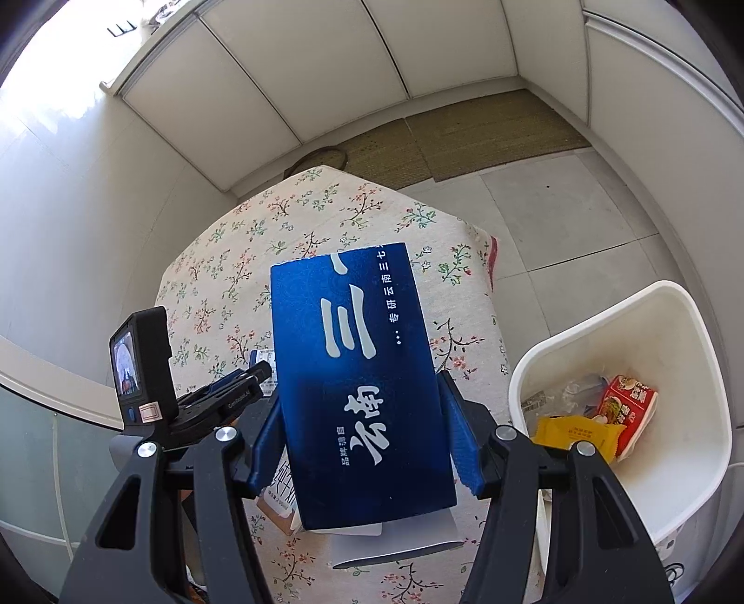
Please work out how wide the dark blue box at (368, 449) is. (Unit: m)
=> I'd estimate 0.055 meters.
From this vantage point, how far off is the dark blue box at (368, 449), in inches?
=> 3.5 inches.
